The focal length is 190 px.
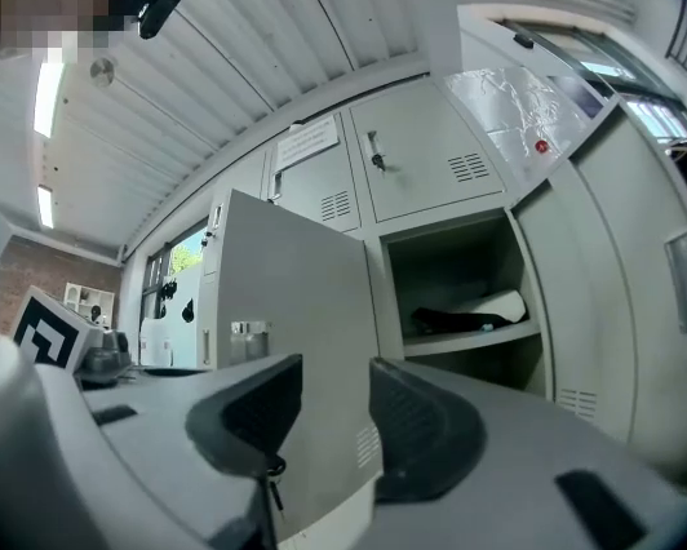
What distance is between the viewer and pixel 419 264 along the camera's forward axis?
68.3cm

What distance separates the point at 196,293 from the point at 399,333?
221.2 centimetres

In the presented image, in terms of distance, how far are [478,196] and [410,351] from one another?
0.31 meters

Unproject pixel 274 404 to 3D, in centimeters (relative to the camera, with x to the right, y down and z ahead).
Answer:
(-3.0, 5.7, 7.5)

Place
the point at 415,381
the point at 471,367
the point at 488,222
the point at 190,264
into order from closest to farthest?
the point at 415,381 → the point at 488,222 → the point at 471,367 → the point at 190,264

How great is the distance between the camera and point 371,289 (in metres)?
0.35

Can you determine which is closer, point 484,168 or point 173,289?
point 484,168

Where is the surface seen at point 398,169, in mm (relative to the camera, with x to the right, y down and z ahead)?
(118, -222, 374)

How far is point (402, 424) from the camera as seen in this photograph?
72 mm

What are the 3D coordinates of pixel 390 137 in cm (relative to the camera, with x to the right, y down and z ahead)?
(11.5, -32.6, 39.7)

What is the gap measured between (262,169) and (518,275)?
0.77 m

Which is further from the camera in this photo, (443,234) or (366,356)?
(443,234)

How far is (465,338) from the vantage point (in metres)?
0.31

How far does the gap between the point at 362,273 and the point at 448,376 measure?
275 mm

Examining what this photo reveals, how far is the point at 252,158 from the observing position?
0.61 metres

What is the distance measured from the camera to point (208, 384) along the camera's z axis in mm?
57

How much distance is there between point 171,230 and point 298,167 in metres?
2.71

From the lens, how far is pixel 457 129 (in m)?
0.34

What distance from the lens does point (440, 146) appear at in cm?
34.5

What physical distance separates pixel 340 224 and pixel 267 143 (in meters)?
1.46

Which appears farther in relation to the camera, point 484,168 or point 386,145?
point 386,145

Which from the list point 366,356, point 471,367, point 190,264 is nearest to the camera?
point 366,356

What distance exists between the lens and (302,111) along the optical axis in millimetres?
1146
